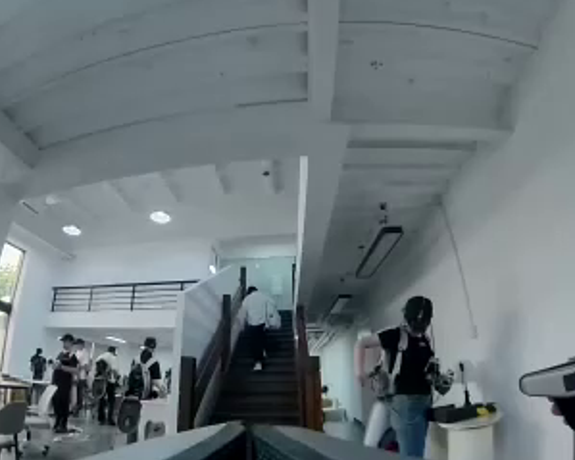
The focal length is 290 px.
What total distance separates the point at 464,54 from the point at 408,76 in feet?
1.131

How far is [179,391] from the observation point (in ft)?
8.691

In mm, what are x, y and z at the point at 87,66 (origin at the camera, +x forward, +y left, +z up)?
(1328, 1061, 960)

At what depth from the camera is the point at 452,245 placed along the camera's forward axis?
8.423ft

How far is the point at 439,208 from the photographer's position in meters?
2.812

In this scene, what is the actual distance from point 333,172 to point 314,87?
2.061ft

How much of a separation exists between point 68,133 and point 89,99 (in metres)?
0.384

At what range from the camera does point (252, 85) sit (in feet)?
5.391

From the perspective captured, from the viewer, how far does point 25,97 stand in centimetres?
135.7

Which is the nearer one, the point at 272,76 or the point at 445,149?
the point at 272,76

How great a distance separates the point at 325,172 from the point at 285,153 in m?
0.330

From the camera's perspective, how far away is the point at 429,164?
2.359 m

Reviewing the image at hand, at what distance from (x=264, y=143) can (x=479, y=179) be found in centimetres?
168.9

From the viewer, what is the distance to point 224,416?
3267mm

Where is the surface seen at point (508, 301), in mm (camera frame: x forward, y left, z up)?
(1771, -1553, -433)

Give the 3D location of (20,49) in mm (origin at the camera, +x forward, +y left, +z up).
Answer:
(1100, 1374, 1064)

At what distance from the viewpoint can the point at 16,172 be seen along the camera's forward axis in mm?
1644

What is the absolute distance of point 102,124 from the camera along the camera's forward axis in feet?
5.560

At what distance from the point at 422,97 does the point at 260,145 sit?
1.054 m

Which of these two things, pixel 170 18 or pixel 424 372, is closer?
pixel 170 18

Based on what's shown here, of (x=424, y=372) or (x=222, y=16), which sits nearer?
(x=222, y=16)
